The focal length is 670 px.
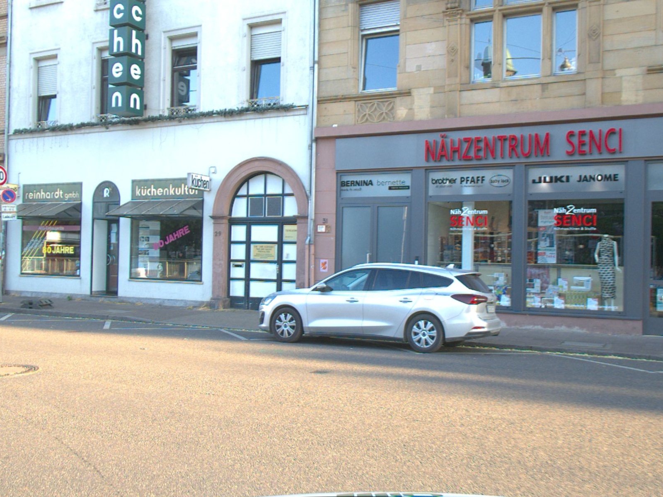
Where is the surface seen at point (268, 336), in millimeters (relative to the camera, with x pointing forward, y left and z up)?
(13477, 1264, -1691)

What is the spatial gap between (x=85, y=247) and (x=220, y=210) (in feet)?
17.1

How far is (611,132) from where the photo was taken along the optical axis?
46.1 ft

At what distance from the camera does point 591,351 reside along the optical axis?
11.8m

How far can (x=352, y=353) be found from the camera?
36.3 ft

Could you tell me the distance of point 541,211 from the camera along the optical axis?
15510 millimetres

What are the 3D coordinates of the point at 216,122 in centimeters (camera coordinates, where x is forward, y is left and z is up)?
(1894, 324, 338)

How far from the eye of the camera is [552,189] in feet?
48.4

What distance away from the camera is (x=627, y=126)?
45.7ft

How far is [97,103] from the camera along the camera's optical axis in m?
21.2

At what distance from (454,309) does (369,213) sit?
5980 mm

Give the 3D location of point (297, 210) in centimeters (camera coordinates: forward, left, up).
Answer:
(1803, 92, 98)

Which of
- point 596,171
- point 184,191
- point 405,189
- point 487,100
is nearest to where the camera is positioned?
point 596,171

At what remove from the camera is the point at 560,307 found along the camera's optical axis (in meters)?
14.6

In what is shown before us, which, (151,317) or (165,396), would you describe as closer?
(165,396)

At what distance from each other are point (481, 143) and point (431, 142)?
47.6 inches

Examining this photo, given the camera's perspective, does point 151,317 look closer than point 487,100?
No

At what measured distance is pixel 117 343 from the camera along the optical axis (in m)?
11.8

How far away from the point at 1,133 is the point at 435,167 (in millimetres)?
15454

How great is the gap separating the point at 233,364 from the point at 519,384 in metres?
3.98

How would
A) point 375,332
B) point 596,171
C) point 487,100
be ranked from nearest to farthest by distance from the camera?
point 375,332, point 596,171, point 487,100

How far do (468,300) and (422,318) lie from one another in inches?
33.4
